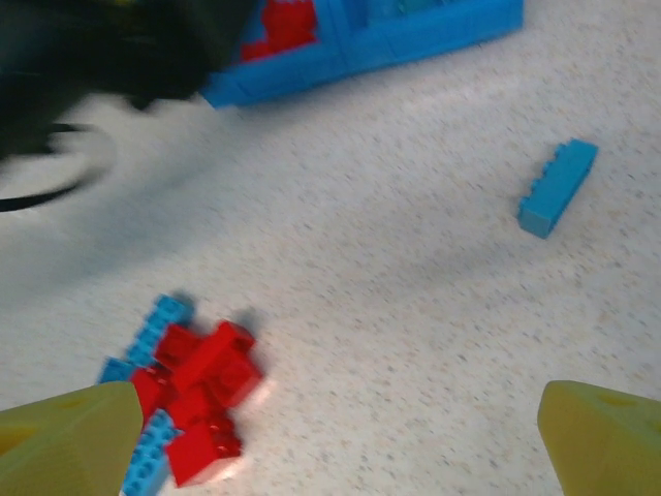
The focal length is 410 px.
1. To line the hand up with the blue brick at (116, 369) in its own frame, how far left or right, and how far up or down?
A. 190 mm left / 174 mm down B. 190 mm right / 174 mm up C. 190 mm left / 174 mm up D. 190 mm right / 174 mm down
A. 190 mm left / 174 mm down
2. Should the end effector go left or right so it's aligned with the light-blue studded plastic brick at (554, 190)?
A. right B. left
A. right
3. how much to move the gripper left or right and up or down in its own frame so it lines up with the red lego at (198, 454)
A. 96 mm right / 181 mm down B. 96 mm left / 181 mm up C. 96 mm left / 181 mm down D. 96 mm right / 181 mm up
C. 96 mm left / 181 mm down
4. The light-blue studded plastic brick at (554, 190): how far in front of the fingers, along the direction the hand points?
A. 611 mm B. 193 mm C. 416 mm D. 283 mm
B. 193 mm
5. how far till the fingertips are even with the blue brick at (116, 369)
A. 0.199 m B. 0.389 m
A. 0.199 m
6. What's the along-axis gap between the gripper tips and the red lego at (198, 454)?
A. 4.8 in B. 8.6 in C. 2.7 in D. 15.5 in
A. 4.8 in
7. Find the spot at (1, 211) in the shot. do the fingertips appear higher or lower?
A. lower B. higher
A. lower
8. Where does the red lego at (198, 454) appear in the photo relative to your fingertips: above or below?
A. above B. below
B. below
